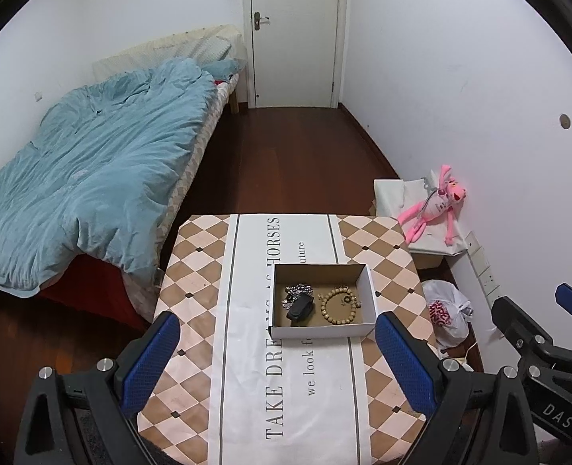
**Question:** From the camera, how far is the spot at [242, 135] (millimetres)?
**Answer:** 1876 mm.

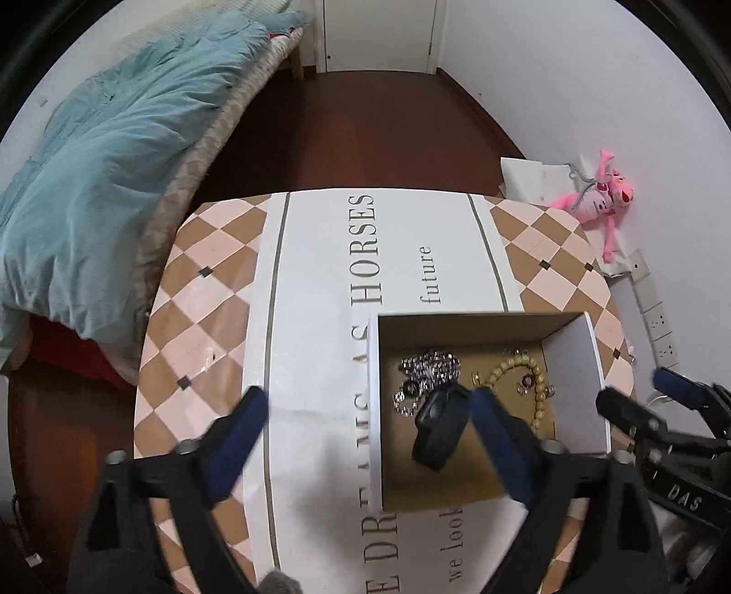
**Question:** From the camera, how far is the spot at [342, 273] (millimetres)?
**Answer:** 268 mm.

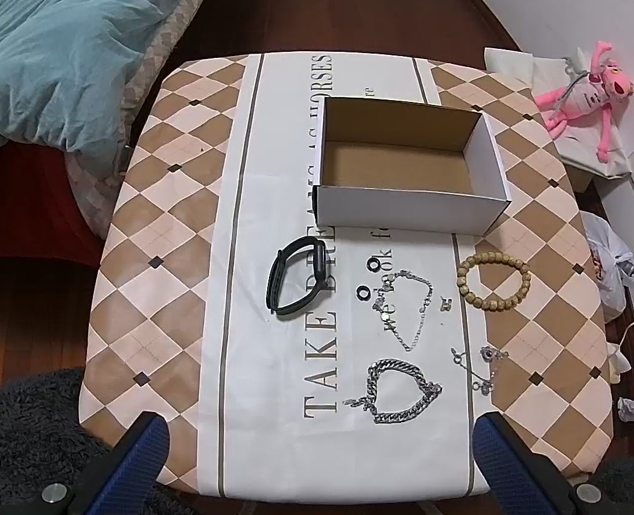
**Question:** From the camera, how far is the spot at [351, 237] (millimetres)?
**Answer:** 370 mm.

